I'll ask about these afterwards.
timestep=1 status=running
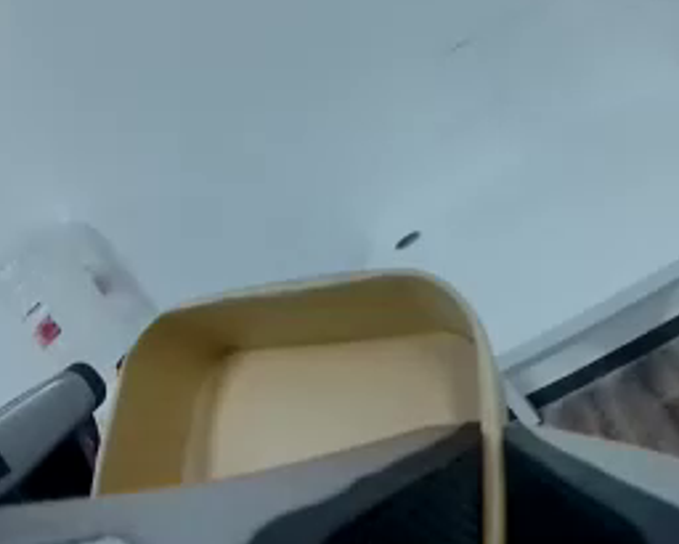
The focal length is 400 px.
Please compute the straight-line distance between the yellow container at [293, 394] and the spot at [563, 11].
96.2cm.
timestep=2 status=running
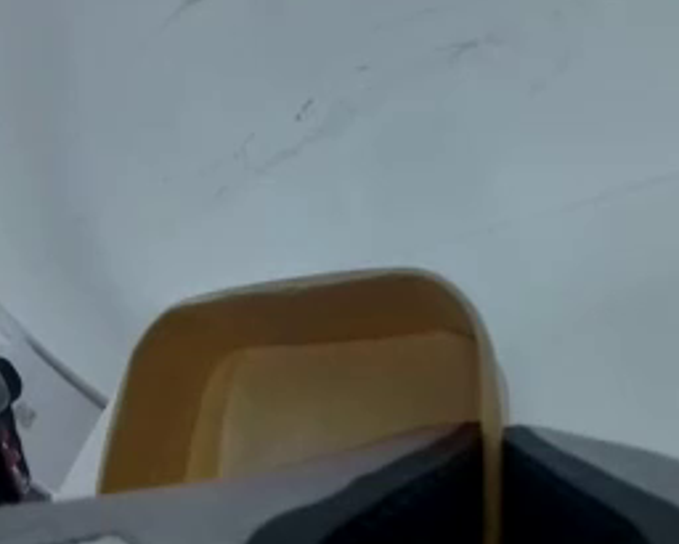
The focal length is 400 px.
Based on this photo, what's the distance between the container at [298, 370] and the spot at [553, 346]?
17.5cm.
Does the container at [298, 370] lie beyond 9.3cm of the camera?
Yes.
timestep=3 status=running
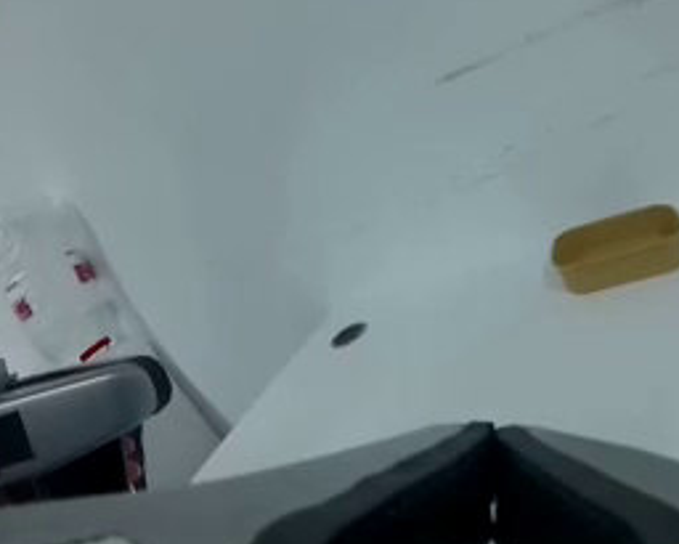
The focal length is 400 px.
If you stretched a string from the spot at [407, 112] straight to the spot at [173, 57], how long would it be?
52.1cm.
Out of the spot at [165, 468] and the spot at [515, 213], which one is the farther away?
The spot at [165, 468].
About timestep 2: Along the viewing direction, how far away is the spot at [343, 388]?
16.4cm.
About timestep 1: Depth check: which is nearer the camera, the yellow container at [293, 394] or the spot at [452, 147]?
The yellow container at [293, 394].
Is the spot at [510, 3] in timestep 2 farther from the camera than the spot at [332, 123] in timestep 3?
No.
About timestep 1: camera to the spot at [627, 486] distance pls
6.2cm.
